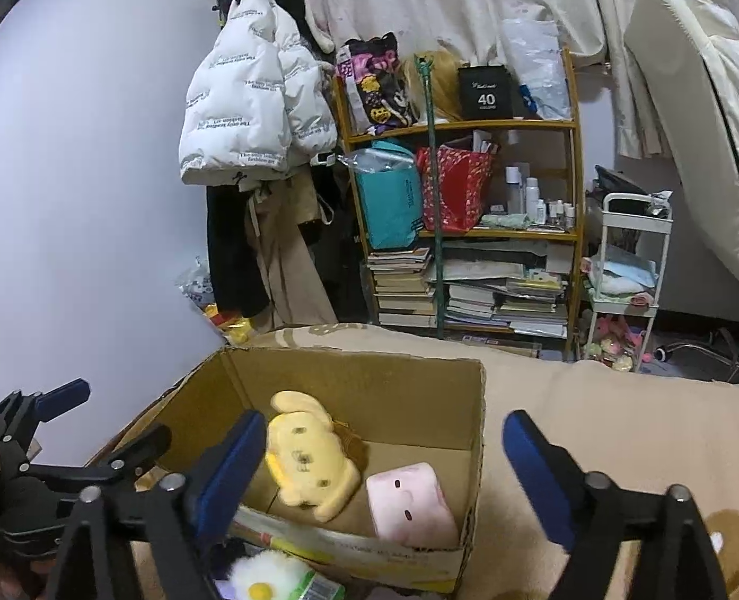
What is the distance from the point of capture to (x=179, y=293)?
109.4 centimetres

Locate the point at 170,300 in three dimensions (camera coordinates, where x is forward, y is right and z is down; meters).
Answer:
(1.062, -0.745, -0.012)

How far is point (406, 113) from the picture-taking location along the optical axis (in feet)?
2.956

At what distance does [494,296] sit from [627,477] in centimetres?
84.7

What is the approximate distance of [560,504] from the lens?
5.8 cm

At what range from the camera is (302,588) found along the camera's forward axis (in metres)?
0.142

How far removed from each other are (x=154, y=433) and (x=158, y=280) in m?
1.093

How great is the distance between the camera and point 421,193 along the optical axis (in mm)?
937

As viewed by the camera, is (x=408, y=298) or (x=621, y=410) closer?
(x=621, y=410)

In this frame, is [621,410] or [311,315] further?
[311,315]

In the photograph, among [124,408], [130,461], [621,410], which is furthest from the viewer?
[124,408]

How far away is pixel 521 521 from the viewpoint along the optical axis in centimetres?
19.9

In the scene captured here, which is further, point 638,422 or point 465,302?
point 465,302

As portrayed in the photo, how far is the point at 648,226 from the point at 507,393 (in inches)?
24.06

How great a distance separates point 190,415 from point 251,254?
848 millimetres

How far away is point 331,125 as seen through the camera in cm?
87.8

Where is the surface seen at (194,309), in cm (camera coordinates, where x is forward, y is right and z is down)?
(115.3, -68.5, 2.8)

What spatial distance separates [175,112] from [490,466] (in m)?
1.433

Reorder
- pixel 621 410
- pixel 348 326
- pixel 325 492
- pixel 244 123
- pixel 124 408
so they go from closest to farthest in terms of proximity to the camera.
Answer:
pixel 325 492 → pixel 621 410 → pixel 348 326 → pixel 244 123 → pixel 124 408

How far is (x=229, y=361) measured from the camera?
11.92 inches

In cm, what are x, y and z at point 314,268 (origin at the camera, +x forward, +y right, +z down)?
(109.7, -18.6, -10.8)

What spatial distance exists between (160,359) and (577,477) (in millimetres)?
1306

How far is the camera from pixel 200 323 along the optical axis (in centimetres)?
118.1
